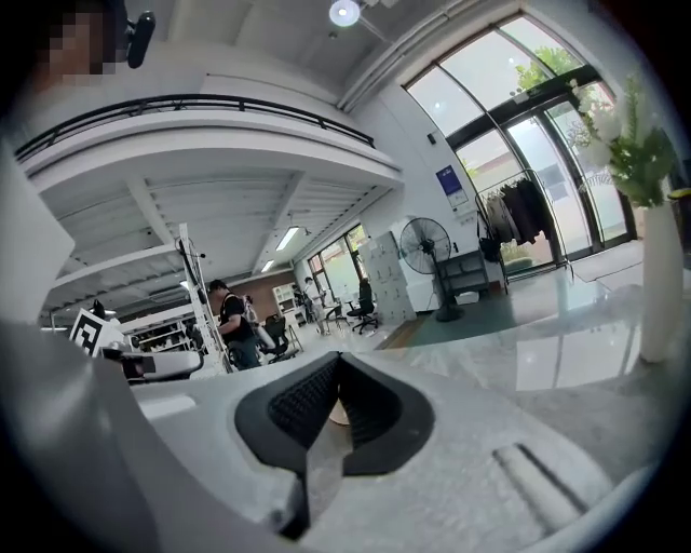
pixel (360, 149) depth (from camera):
2.05 m
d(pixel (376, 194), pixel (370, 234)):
0.92 m
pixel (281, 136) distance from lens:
1.38 m
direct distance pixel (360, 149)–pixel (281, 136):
1.18 m
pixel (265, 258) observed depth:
4.60 m
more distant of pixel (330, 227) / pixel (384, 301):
pixel (330, 227)
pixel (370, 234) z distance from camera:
3.75 m
